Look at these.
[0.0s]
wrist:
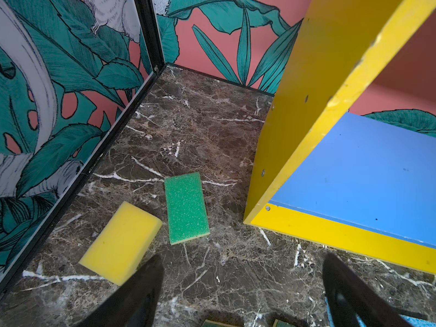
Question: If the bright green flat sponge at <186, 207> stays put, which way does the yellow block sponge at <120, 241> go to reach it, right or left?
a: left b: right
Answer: b

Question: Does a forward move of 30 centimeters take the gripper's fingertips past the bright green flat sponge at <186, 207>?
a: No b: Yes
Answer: b

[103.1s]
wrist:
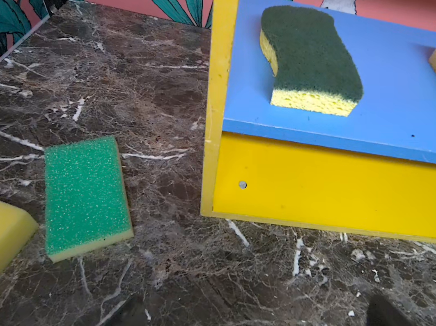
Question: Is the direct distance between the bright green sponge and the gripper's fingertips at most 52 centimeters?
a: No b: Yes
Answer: b

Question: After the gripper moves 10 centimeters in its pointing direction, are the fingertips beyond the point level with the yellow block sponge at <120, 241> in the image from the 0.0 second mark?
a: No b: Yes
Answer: a

